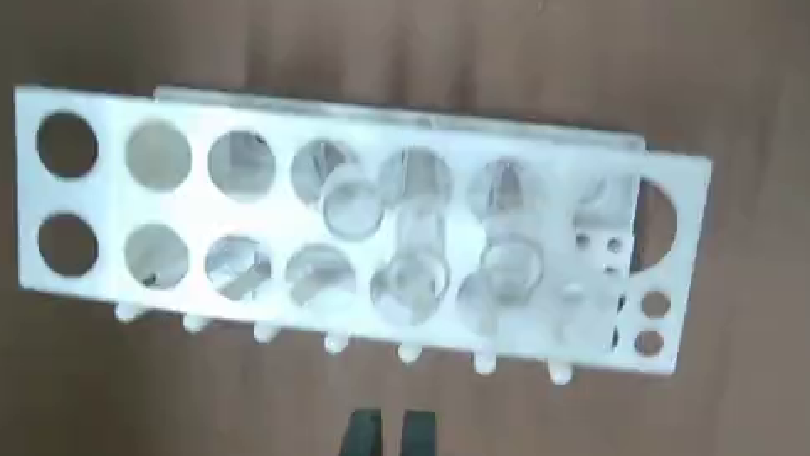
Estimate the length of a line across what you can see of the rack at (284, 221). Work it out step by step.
Real size ≈ 21.8 cm
Edges: (18, 198), (692, 268)
Size in pixels = √((692 - 18)² + (268 - 198)²) = 678 px
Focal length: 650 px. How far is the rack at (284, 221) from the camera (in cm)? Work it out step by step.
Depth = focal length × real size / size in pixels = 650 × 21.8 / 678 = 20.9 cm
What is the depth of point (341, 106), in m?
0.29
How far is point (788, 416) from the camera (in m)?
0.30
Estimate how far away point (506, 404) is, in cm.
31.5
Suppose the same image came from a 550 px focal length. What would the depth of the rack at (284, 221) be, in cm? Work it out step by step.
Depth = focal length × real size / size in pixels = 550 × 21.8 / 678 = 17.7 cm
